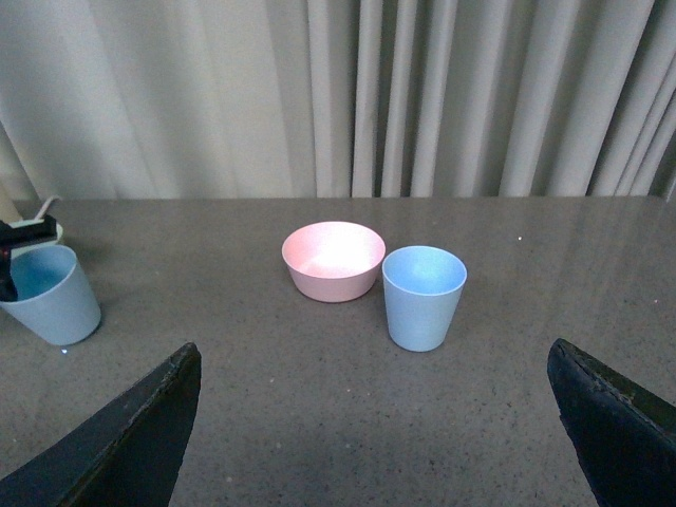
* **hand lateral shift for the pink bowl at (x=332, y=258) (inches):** left 0.7
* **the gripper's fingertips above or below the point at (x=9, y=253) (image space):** below
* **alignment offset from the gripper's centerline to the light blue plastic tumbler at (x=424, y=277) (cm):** right 7.8 / down 16.1
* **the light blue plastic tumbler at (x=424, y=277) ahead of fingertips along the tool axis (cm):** 28.5
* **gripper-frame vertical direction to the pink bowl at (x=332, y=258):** down
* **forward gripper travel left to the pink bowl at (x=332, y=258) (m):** 0.393
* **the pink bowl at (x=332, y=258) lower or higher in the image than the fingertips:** higher
